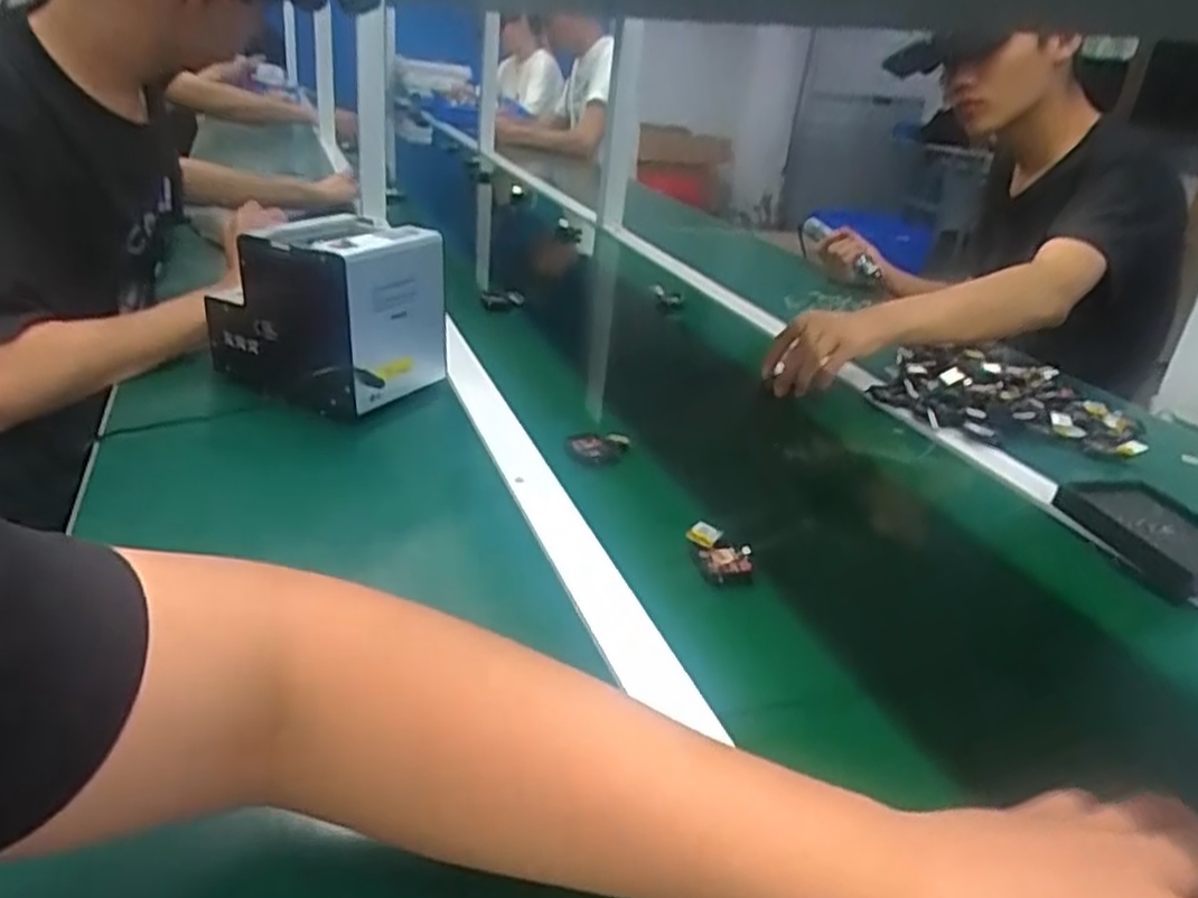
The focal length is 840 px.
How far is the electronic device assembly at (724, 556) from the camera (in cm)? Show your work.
Edges: (685, 535), (753, 572)
Real size ≈ 5.3 cm
Size in the image = √((753 − 685)² + (572 − 535)²) = 77 px
Depth = focal length × real size ÷ size in the image = 840 × 5.3 ÷ 77 = 57.8 cm
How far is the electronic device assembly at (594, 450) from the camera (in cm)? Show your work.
Edges: (566, 446), (630, 446)
Real size ≈ 5.5 cm
Size in the image = 630 − 566 = 64 px
Depth = focal length × real size ÷ size in the image = 840 × 5.5 ÷ 64 = 72.2 cm
